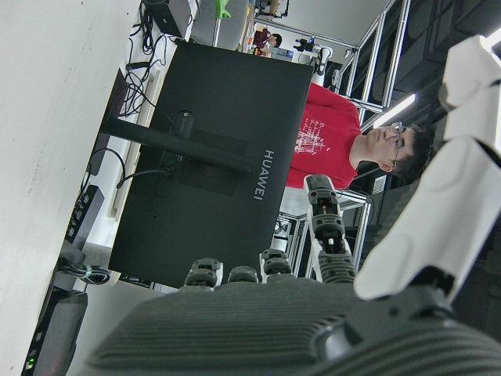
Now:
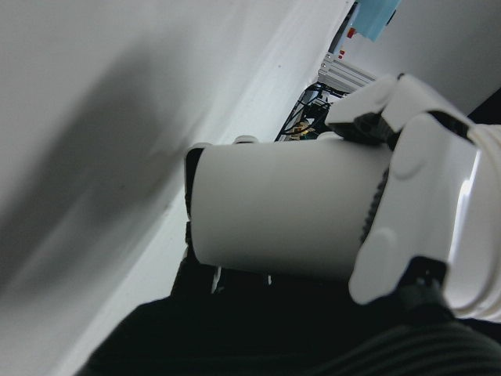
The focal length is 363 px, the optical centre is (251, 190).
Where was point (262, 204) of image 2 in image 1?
out of view
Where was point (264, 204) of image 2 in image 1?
out of view
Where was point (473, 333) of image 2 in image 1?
on the gripper
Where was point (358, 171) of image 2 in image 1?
out of view
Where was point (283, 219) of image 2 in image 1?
out of view
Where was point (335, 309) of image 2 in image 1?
on the gripper
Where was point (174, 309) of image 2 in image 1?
on the gripper
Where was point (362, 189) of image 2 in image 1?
out of view
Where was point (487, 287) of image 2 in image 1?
out of view
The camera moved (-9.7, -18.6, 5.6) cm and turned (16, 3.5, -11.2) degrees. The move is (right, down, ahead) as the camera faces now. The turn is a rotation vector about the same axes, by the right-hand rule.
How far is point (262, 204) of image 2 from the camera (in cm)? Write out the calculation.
In image 1: out of view, so can't triangulate
Depth ≈ 13.6 cm
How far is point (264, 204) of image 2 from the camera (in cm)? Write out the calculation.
In image 1: out of view, so can't triangulate
Depth ≈ 13.6 cm
